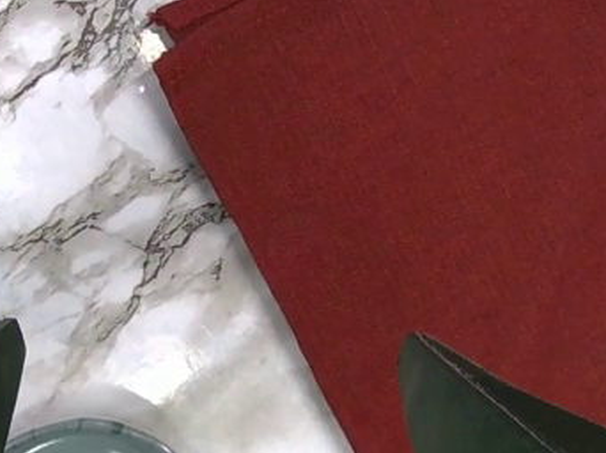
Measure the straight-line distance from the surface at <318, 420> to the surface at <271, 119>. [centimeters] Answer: 11.5 cm
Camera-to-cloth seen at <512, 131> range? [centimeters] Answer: 27.6 cm
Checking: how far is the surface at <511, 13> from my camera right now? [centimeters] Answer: 27.1 cm
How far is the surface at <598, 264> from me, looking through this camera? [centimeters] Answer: 29.4 cm
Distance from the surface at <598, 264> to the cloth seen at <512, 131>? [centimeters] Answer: 6.7 cm
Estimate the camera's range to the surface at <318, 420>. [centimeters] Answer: 26.6 cm
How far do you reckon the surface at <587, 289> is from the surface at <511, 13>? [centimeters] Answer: 11.4 cm
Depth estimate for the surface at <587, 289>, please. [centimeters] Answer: 29.3 cm
